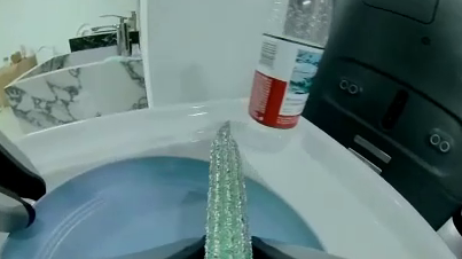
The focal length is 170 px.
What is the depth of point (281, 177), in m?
0.18
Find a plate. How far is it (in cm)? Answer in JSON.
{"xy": [125, 201], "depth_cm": 14.5}
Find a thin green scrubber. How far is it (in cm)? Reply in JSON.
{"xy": [231, 226], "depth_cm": 8.3}
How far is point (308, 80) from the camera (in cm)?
15.6
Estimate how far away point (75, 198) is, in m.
0.12
